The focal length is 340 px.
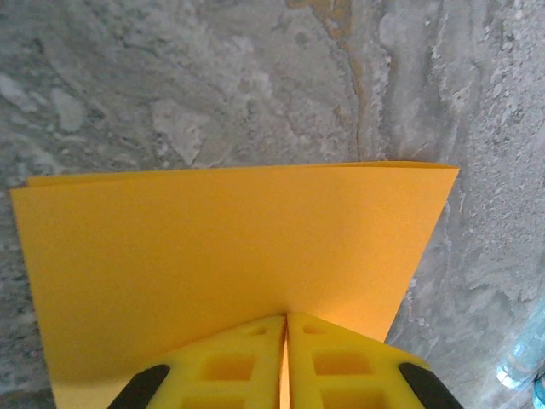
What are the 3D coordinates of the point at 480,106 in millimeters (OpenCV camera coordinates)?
(59, -28, 95)

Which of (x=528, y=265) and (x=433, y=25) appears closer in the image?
(x=433, y=25)

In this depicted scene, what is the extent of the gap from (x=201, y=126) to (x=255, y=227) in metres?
0.02

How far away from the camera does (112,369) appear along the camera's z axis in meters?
0.07

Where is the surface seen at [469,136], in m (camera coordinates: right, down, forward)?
(0.058, -0.020, 0.099)

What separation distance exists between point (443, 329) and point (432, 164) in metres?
0.11

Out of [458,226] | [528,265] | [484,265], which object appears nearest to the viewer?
[458,226]

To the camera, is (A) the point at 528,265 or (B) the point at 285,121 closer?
(B) the point at 285,121

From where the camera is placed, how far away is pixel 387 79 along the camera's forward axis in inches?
2.85

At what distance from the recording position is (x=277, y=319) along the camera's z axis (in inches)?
3.27

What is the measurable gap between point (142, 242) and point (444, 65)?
0.08 metres

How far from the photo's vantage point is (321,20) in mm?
58

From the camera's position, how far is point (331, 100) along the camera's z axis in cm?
6.7

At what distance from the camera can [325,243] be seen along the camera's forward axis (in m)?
0.08

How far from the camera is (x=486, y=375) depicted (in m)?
0.27

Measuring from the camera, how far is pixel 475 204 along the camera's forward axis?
121 mm

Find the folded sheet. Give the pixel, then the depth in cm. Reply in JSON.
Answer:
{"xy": [230, 264], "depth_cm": 7.0}
